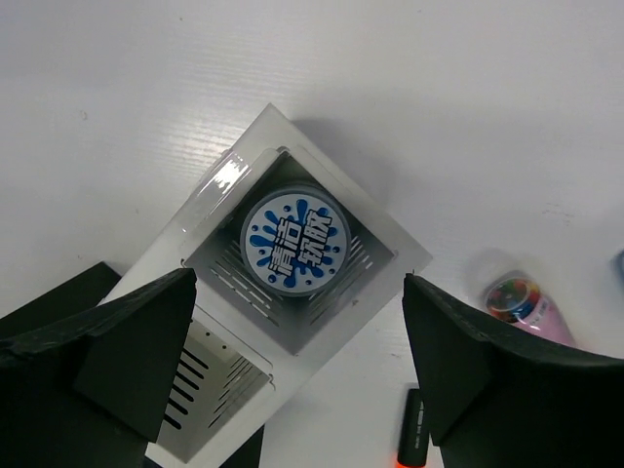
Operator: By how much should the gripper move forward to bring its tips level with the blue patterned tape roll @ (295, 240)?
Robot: roughly 0.056 metres
